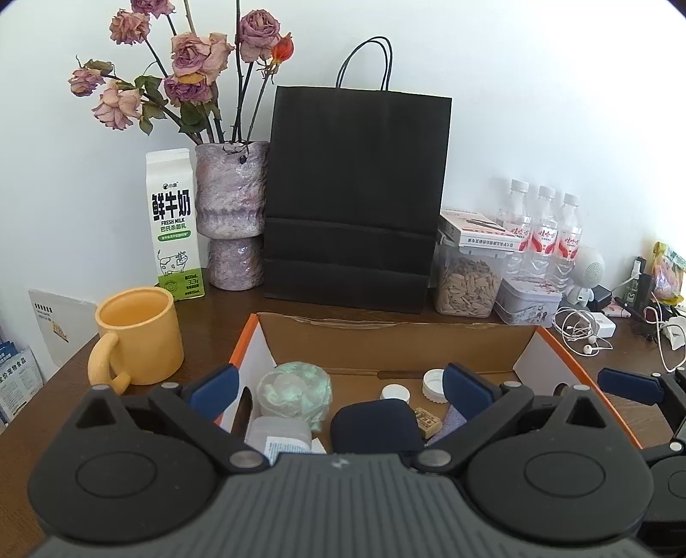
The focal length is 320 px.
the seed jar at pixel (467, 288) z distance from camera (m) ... 0.470
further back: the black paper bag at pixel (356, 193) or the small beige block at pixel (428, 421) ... black paper bag
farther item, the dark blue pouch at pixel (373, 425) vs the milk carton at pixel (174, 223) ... milk carton
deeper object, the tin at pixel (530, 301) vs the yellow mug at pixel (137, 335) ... tin
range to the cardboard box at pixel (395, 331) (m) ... 0.327
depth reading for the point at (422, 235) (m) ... 0.450
